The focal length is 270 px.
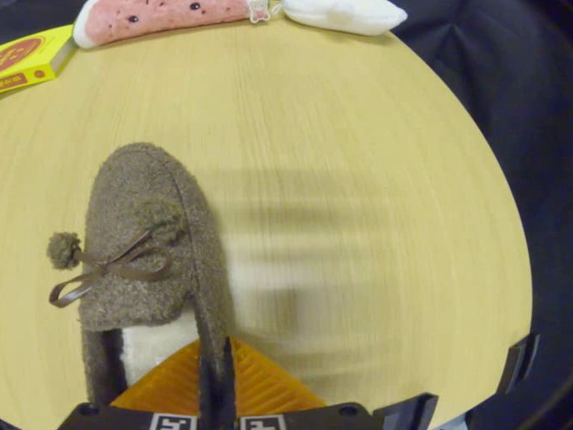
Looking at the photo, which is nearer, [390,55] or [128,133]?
[128,133]

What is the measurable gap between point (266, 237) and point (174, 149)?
12.0 centimetres

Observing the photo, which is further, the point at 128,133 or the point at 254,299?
the point at 128,133

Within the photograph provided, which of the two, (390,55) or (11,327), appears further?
(390,55)

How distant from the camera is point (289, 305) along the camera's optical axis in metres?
0.188

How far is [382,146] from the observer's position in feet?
0.861

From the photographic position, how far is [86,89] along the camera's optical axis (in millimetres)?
237

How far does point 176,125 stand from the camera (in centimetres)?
23.0

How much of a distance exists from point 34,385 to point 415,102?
562 millimetres

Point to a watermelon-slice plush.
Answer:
[169, 4]

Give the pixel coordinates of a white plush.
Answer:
(343, 4)

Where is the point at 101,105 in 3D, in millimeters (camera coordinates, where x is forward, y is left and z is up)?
(230, 196, 146)

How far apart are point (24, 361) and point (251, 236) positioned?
0.251 metres

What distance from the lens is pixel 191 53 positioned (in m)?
0.280

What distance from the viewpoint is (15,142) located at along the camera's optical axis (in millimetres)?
194

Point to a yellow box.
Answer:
[8,66]

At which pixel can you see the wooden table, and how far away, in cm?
(340, 166), 24.2 cm

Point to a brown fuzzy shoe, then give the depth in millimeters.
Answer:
(149, 253), 130 millimeters

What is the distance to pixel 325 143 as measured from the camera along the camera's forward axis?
0.821ft

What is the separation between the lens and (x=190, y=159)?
218 millimetres

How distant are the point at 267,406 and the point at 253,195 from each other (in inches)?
6.74

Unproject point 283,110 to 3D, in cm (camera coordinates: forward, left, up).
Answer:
(25.8, -0.1, 12.0)
